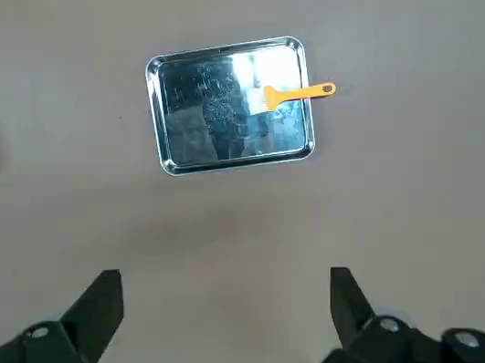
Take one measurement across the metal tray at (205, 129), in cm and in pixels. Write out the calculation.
Real size ≈ 20.5 cm
Edges: (222, 47), (239, 166)
Apparent size = √((239 − 222)² + (166 − 47)²) = 120 px
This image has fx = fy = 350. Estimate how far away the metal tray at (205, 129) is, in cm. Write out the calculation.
Depth = focal length × real size / apparent size = 350 × 20.5 / 120 = 59.8 cm
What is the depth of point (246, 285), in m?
0.645
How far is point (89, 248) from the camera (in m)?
0.647
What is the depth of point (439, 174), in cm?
60.8
